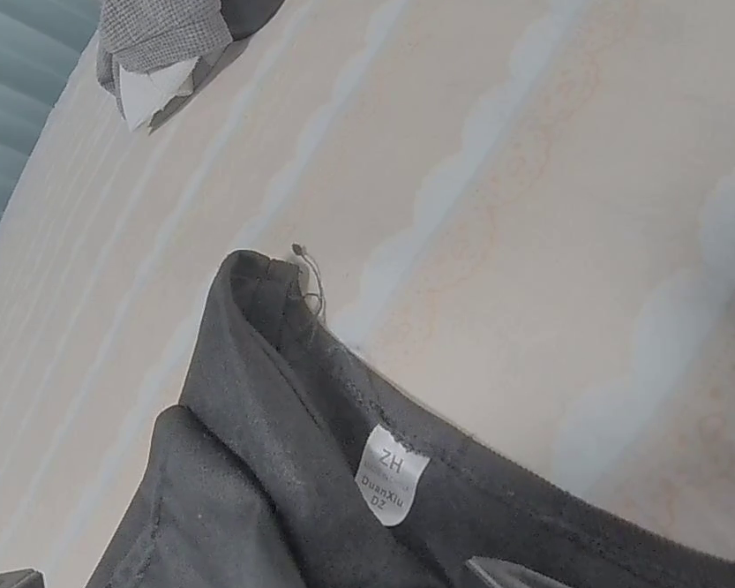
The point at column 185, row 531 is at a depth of 13.8 cm.
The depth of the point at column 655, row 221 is 10.5 cm.
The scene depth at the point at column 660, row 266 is 10.1 cm.
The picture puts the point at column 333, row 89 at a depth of 19.7 cm.
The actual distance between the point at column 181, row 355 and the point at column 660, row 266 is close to 18.4 cm.
